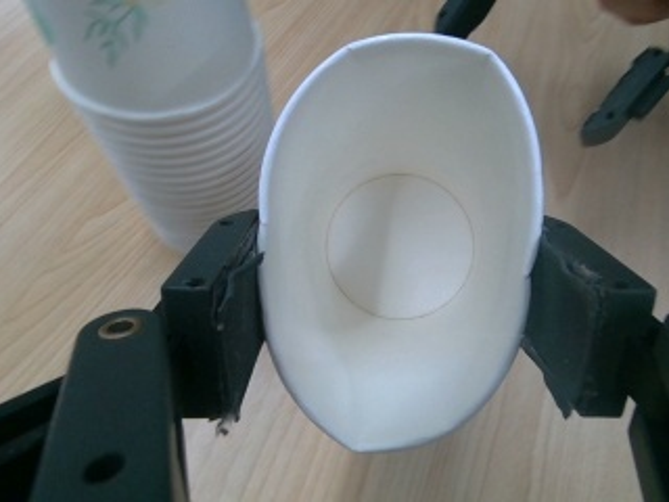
**Question:** Camera distance of the spot at x=147, y=318 (cm)? Roughly is fine. Answer in a sentence.
**Answer:** Looking through the camera, the spot at x=147, y=318 is about 8 centimeters away.

**Question:** I want to know how far the spot at x=406, y=283 is from the camera. Use cm. Roughly is fine. Answer in a sentence.
**Answer:** The range from the camera to the spot at x=406, y=283 is 14 centimeters.

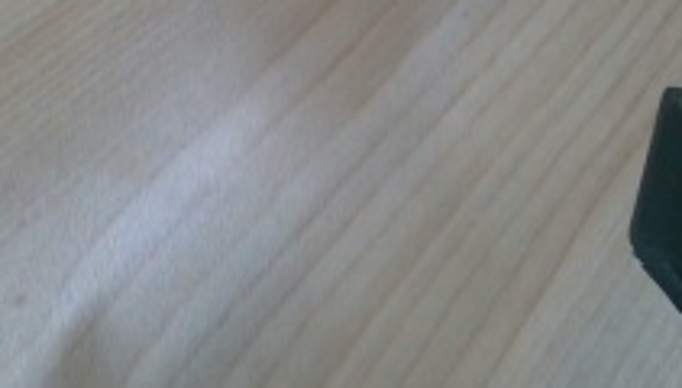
**Question:** Camera distance of the spot at x=554, y=92 (cm)? Roughly is fine. Answer in a sentence.
**Answer:** Looking through the camera, the spot at x=554, y=92 is about 17 centimeters away.

**Question:** I want to know how far the spot at x=583, y=379 is from the camera. Use cm. Roughly is fine. Answer in a sentence.
**Answer:** The range from the camera to the spot at x=583, y=379 is 14 centimeters.

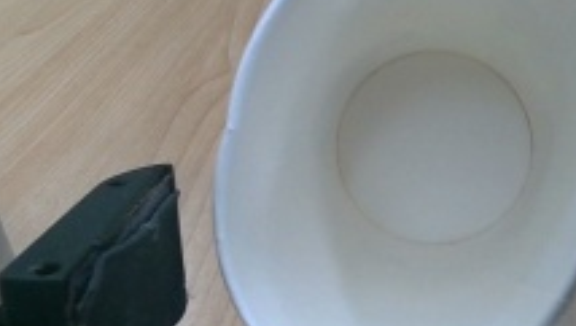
**Question:** Camera distance of the spot at x=356, y=276 (cm)? Roughly is fine. Answer in a sentence.
**Answer:** Looking through the camera, the spot at x=356, y=276 is about 13 centimeters away.

**Question:** I want to know how far the spot at x=149, y=233 is from the camera. Use cm. Roughly is fine. Answer in a sentence.
**Answer:** The range from the camera to the spot at x=149, y=233 is 9 centimeters.

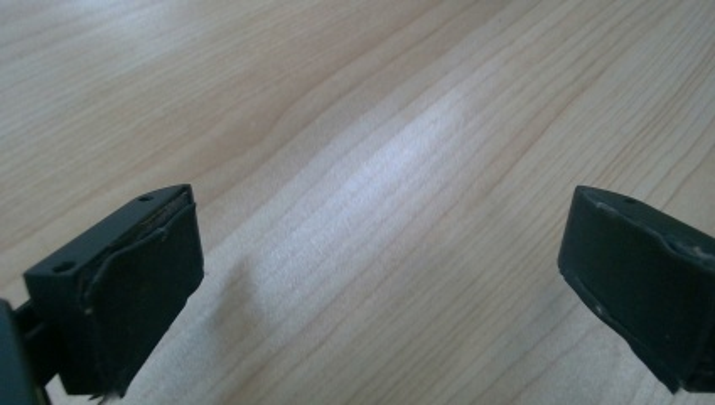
**Question:** Camera distance of the spot at x=309, y=240 (cm)? Roughly is fine. Answer in a sentence.
**Answer:** Looking through the camera, the spot at x=309, y=240 is about 12 centimeters away.

**Question:** I want to know how far the spot at x=122, y=162 is from the camera. Use cm. Roughly is fine. Answer in a sentence.
**Answer:** The range from the camera to the spot at x=122, y=162 is 13 centimeters.

